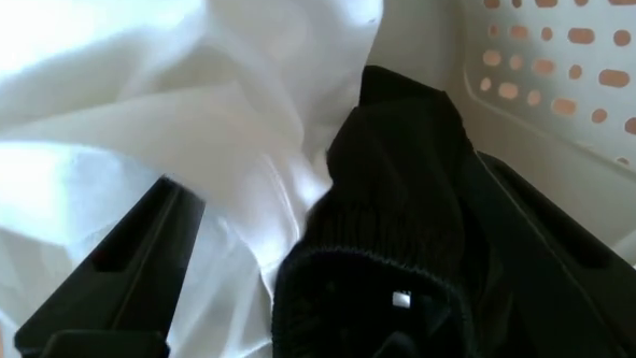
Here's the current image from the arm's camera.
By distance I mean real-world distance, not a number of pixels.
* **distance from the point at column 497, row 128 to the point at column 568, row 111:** 0.07 m
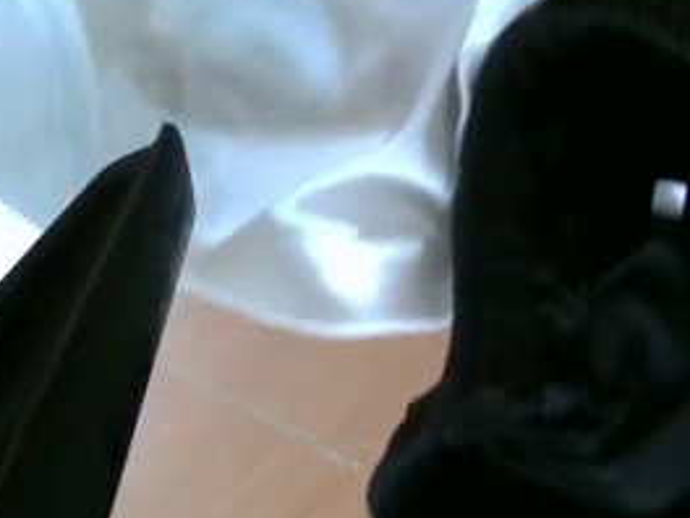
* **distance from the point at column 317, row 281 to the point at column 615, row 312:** 0.10 m
